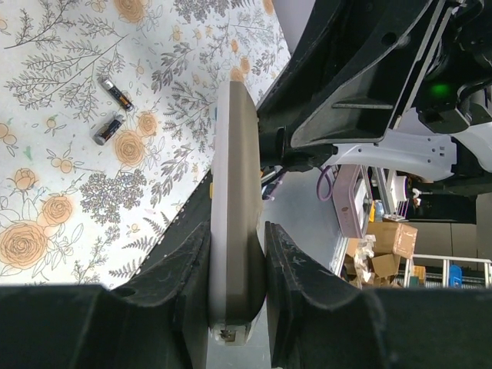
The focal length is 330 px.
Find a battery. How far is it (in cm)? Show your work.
Pixel: (107, 84)
Edges: (103, 80), (131, 109)
Apparent size = sqrt((131 - 103)^2 + (109 - 80)^2) = 40 px
Actual size: about 4.1 cm
Distance = focal length * actual size / apparent size = 330 * 4.1 / 40 = 33.8 cm
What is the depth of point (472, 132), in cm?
37.9
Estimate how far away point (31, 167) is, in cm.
29.3
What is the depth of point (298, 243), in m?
0.740
